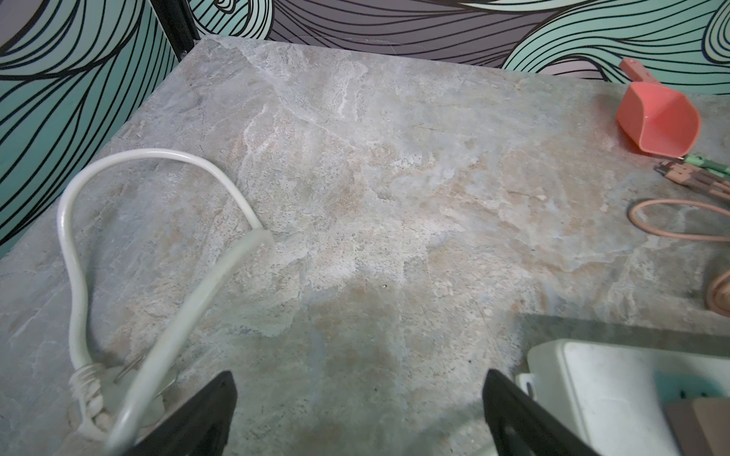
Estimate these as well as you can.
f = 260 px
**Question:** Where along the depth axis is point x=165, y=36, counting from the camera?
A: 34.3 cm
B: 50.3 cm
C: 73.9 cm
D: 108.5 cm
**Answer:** A

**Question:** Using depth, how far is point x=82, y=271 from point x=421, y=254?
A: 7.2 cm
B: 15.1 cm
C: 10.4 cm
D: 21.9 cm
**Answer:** D

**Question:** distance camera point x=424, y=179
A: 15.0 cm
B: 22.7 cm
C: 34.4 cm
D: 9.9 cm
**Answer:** B

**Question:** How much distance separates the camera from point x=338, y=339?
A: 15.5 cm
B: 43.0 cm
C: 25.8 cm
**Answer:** A

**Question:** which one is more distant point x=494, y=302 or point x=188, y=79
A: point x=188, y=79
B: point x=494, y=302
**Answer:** A

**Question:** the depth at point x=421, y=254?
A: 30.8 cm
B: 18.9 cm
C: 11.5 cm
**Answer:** B

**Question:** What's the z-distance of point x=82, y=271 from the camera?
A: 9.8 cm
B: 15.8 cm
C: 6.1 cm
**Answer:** B

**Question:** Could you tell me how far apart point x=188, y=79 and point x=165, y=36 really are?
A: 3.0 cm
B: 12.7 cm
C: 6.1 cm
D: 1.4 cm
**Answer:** B

